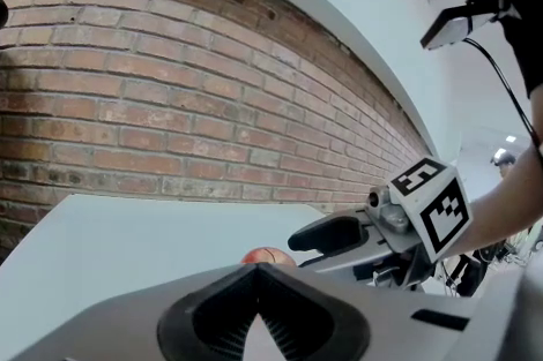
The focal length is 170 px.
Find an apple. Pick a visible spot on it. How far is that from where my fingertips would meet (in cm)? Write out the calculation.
Where the fingertips would meet: at (269, 264), depth: about 11.0 cm
Apple: at (266, 257), depth: about 19.5 cm
Forward = object depth - fingertip depth = 19.5 - 11.0 = 8.5 cm
Right of the fingertips: about 0.2 cm
Down from the fingertips: about 3.3 cm
Straight-line distance = sqrt(forward^2 + right^2 + down^2) = sqrt(8.5^2 + 0.2^2 + 3.3^2) = 9.1 cm
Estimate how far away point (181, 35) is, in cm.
34.4
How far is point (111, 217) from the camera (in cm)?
30.1
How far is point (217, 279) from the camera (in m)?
0.085
